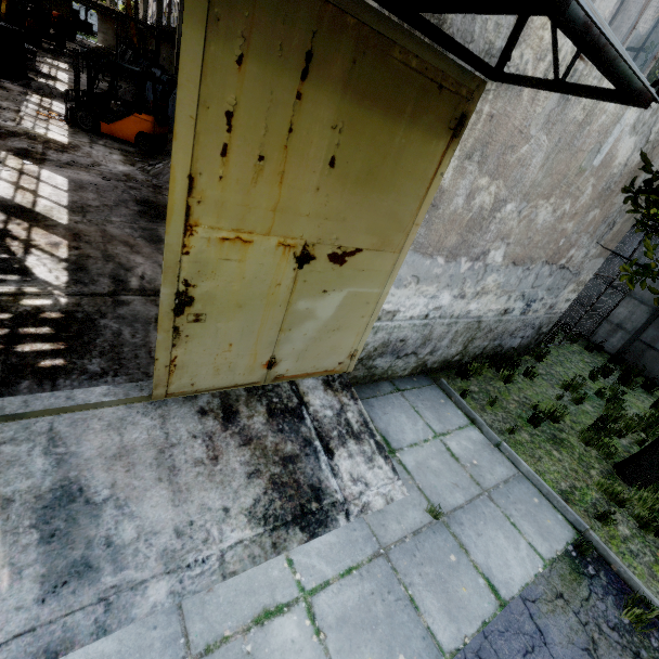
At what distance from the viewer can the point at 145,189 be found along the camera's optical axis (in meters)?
9.18

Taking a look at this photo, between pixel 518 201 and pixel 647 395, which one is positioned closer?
pixel 518 201

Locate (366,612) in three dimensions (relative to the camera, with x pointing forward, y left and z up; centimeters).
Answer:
(326, -35, -265)

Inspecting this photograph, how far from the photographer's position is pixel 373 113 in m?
3.11

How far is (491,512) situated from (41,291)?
681 centimetres

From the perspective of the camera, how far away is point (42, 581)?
265 cm

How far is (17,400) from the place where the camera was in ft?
11.2

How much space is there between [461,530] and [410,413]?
1.88m

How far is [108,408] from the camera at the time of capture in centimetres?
367

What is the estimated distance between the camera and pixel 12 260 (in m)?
5.10

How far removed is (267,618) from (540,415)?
638cm

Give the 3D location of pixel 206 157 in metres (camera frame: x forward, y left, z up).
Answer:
(2.68, 0.95, 1.33)

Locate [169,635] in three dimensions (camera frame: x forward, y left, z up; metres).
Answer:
(2.71, 1.23, -2.37)

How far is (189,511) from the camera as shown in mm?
3352

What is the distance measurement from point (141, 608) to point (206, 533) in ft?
2.21

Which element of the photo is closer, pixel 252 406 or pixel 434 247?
pixel 252 406

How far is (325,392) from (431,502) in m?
1.98

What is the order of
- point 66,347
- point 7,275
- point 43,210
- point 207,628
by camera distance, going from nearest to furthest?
1. point 207,628
2. point 66,347
3. point 7,275
4. point 43,210

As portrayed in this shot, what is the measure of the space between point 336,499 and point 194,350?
2.34 m

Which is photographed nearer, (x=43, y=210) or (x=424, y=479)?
(x=424, y=479)

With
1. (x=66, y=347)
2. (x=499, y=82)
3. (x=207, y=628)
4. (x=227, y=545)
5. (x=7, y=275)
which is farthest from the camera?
(x=7, y=275)

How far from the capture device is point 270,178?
3019 millimetres

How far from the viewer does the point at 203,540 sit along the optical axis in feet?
10.6
